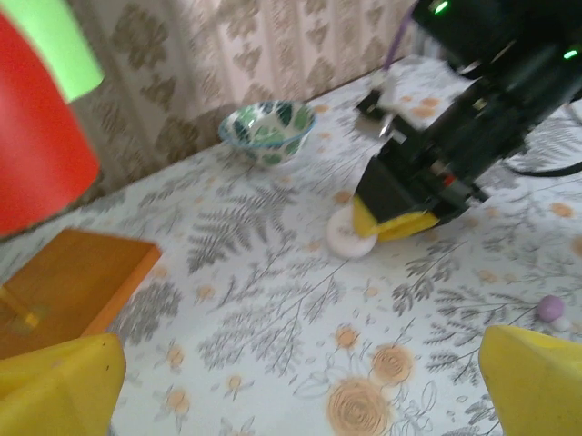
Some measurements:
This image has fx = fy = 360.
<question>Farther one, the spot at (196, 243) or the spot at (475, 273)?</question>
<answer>That's the spot at (196, 243).</answer>
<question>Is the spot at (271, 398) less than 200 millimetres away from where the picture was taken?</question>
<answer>No</answer>
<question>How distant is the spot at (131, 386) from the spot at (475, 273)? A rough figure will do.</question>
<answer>Close to 294 millimetres.</answer>
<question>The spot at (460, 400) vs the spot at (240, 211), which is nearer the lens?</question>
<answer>It's the spot at (460, 400).</answer>
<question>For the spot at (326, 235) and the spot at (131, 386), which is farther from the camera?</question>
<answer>The spot at (326, 235) is deeper.</answer>
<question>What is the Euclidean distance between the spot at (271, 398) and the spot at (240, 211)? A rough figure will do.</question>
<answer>roughly 213 millimetres</answer>
